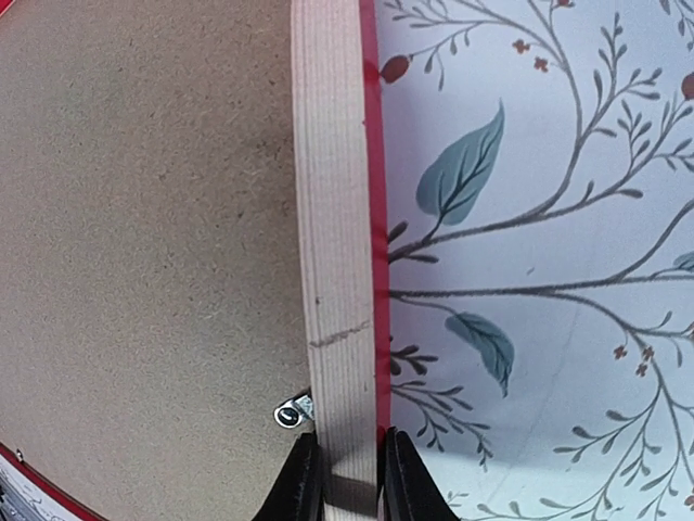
**Question:** What is the forward (approach-axis) distance from the jaw tips to the small metal clip at (295, 411), in cm?
**Answer:** roughly 1.3 centimetres

**Question:** For the fingers to point straight at the small metal clip at (295, 411), how much horizontal and vertical travel is needed, in cm?
**Answer:** 1.8 centimetres left; 0.1 centimetres up

